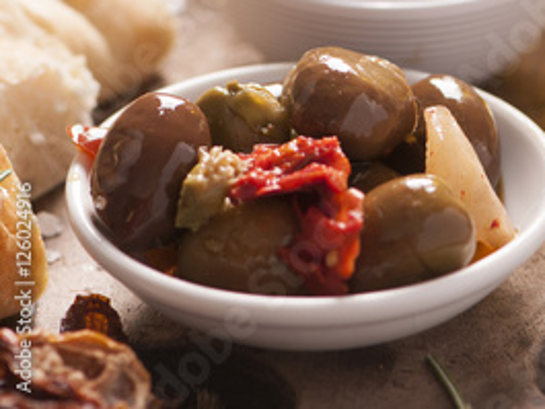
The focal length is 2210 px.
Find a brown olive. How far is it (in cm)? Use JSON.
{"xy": [147, 167], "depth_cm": 41.1}
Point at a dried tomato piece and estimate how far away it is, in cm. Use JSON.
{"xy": [313, 206], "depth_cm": 40.5}
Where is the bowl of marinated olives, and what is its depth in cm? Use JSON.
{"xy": [313, 200], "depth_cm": 40.8}
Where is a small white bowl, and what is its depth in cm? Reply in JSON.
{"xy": [342, 311], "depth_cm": 39.5}
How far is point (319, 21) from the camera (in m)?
0.485
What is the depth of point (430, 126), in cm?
42.6
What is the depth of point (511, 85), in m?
0.521
